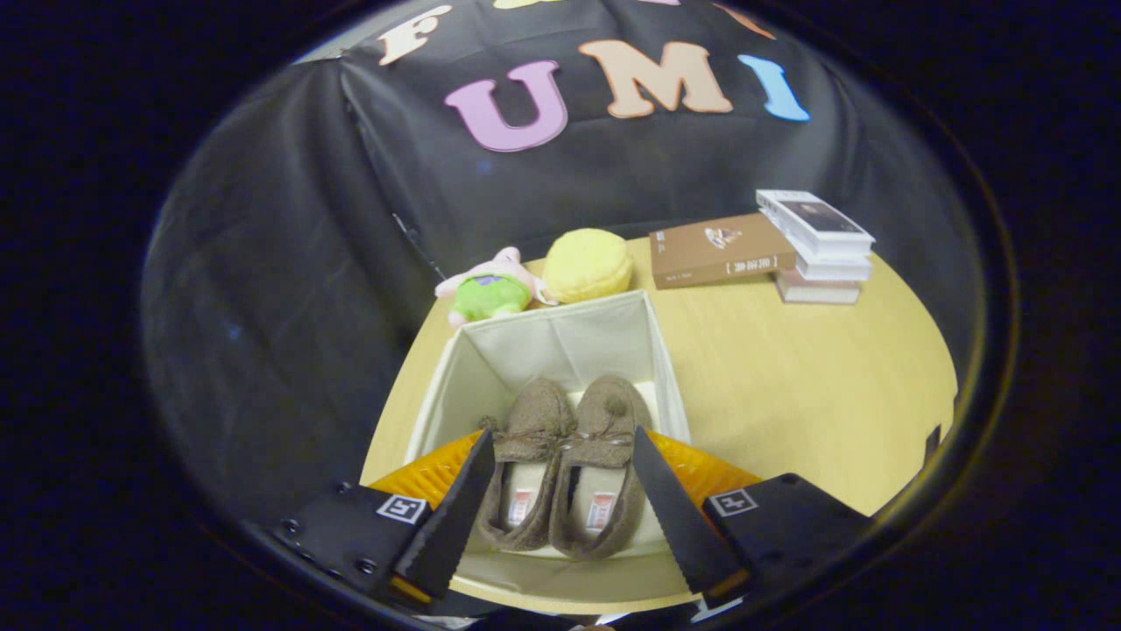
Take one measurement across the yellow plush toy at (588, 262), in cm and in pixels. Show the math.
Physical size ≈ 14.8 cm
Opposite edges: (543, 273), (628, 254)
Size in the image = √((628 − 543)² + (273 − 254)²) = 87 px
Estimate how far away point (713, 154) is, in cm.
55.1
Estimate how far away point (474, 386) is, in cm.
28.7
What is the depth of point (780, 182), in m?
0.549
